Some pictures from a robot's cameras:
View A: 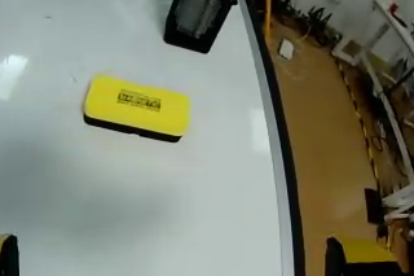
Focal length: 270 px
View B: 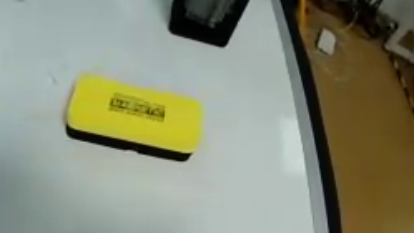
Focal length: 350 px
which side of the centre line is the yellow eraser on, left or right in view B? left
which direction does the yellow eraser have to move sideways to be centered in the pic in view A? right
